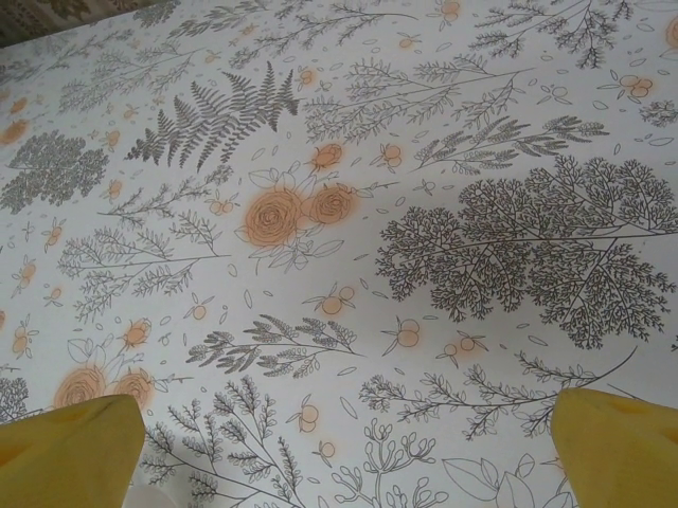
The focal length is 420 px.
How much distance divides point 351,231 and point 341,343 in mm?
69

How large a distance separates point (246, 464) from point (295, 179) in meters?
0.177

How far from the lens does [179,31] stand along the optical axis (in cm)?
39.9

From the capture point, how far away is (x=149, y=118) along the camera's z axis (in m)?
0.358

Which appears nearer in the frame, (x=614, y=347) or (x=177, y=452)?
(x=614, y=347)

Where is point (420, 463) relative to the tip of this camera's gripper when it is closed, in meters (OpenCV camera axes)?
(0.036, 0.064, 0.102)

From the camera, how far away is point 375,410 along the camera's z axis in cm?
21.0

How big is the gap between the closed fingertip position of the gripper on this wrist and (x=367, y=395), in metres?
0.128

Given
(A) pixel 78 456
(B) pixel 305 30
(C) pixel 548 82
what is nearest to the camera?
(A) pixel 78 456

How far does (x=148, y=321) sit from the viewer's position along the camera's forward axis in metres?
0.274

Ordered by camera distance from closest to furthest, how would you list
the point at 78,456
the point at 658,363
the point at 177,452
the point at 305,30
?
1. the point at 78,456
2. the point at 658,363
3. the point at 177,452
4. the point at 305,30

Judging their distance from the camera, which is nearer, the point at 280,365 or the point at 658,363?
the point at 658,363

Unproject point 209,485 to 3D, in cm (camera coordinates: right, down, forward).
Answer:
(-7.1, 12.4, 22.0)

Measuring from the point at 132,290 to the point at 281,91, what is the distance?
18.5 cm

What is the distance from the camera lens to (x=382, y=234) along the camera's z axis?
0.814 feet

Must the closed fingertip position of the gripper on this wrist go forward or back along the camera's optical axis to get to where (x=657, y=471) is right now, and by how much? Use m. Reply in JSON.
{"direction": "back", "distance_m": 0.028}

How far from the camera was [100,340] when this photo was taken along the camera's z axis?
0.280m

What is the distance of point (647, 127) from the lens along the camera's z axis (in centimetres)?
22.6

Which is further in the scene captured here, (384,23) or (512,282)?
(384,23)

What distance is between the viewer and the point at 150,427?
0.799 feet

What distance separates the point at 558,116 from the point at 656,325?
12.8 centimetres

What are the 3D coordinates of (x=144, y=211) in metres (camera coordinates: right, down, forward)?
(-0.151, -0.033, 0.315)

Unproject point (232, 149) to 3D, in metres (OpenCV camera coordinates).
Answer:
(-0.083, -0.079, 0.313)

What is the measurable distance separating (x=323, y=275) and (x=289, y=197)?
0.064 m

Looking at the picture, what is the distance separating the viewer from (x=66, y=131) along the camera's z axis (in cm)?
38.8

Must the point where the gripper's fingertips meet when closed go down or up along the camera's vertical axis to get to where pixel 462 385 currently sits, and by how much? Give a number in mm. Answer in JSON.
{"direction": "down", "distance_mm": 29}

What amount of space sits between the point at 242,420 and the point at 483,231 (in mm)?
171
